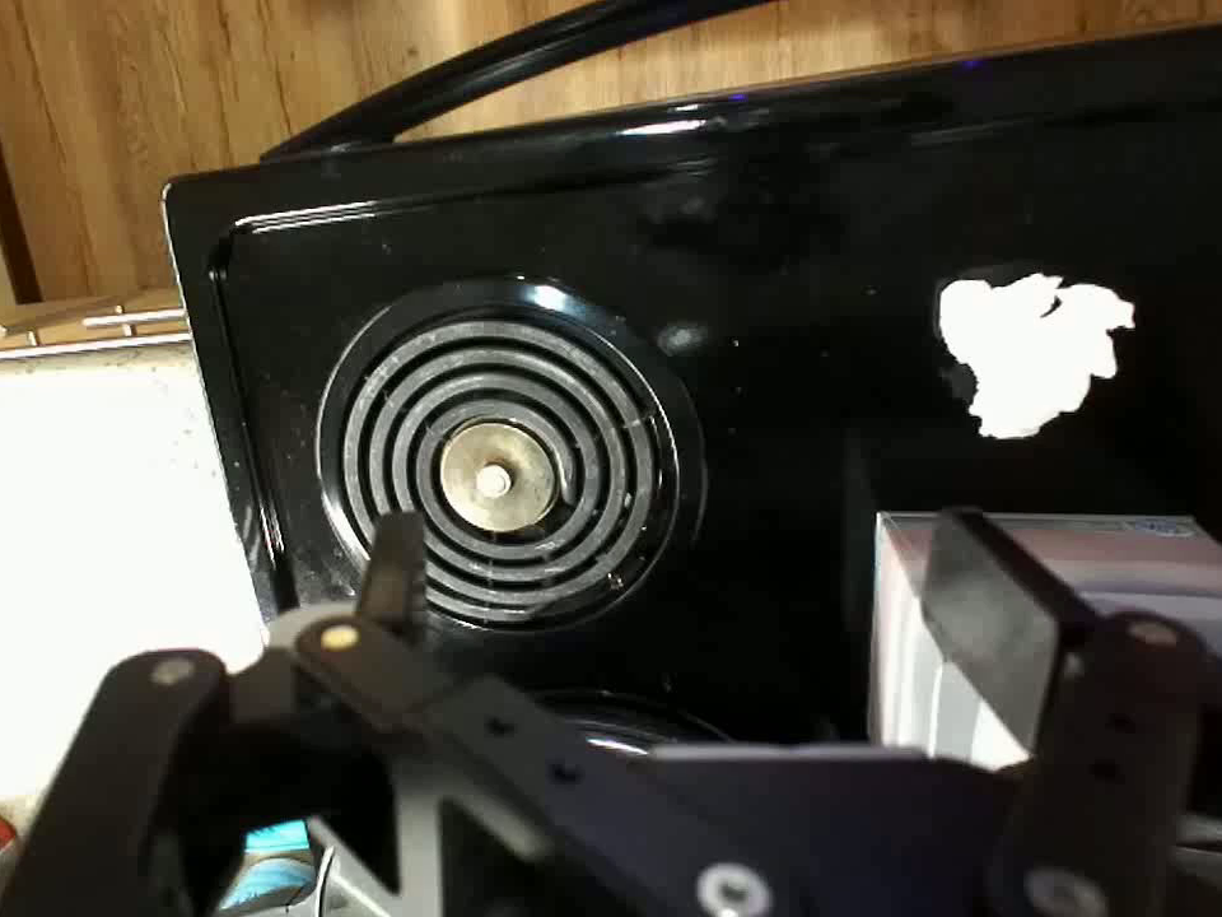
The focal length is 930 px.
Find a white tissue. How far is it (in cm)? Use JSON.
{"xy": [1032, 348], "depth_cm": 37.3}
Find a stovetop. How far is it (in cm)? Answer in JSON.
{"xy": [716, 240], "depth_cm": 38.7}
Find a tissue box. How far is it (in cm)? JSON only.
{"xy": [1141, 562], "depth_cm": 34.4}
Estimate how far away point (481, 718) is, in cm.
9.3
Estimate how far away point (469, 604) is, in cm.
46.0
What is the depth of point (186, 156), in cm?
136.2
